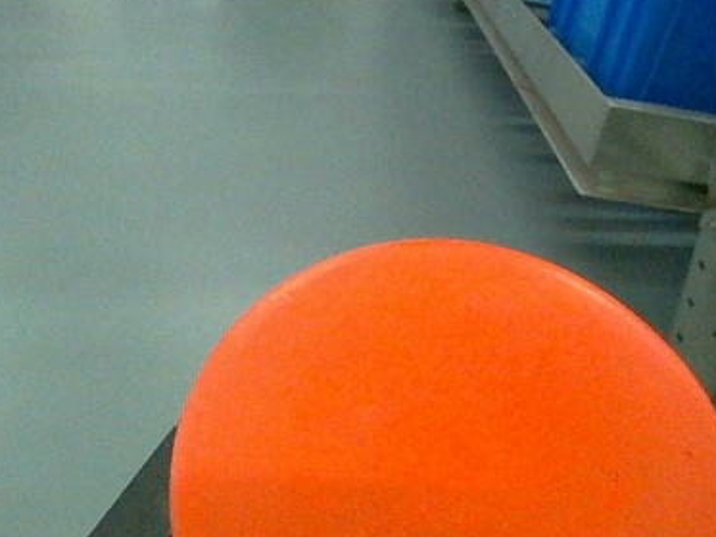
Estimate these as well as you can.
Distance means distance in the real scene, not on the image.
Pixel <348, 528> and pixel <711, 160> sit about 34 inches from each other.
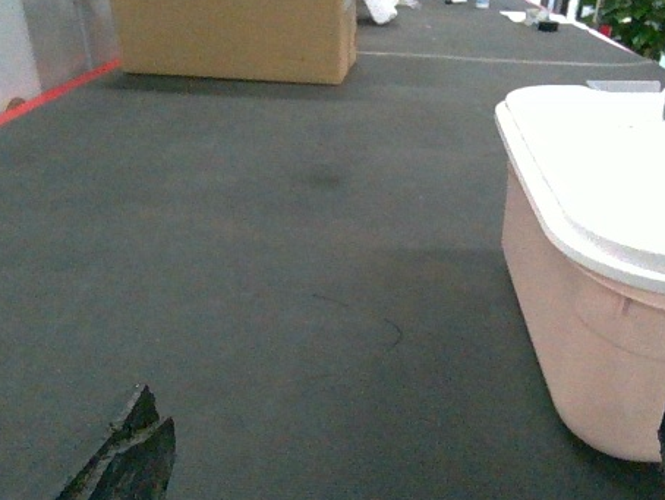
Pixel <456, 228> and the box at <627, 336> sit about 14 inches from each other.
